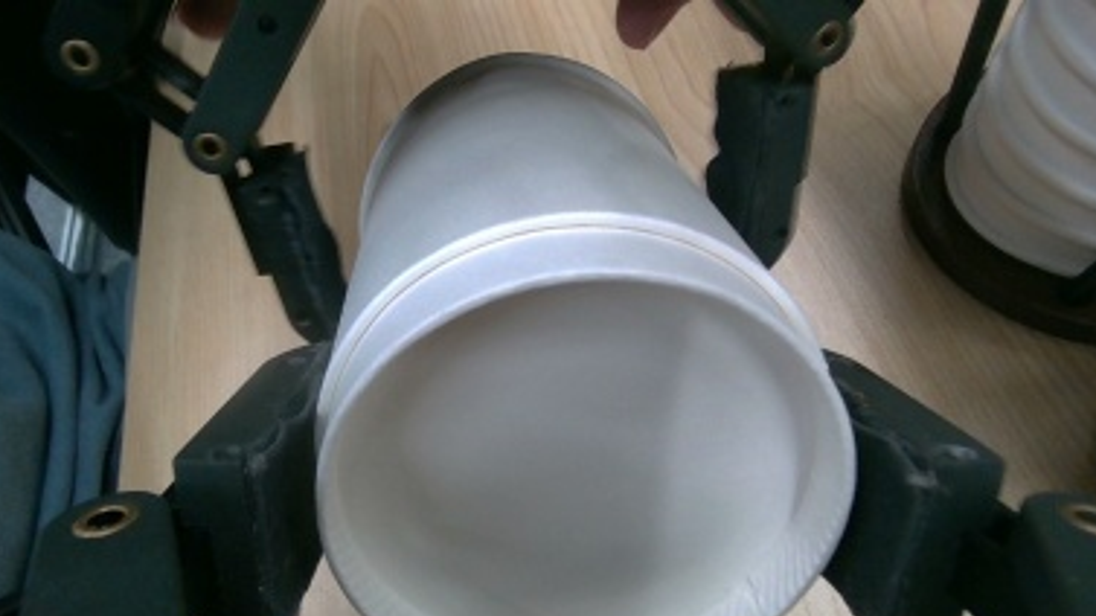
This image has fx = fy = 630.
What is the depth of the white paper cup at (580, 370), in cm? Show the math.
Real size ≈ 5.8 cm
Edge pixels: (330, 563), (743, 246)
Size in pixels = √((743 - 330)² + (563 - 246)²) = 521 px
Depth = focal length · real size / size in pixels = 630 · 5.8 / 521 = 7.0 cm
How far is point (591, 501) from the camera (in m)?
0.074
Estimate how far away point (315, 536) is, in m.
0.080
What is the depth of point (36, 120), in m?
0.352
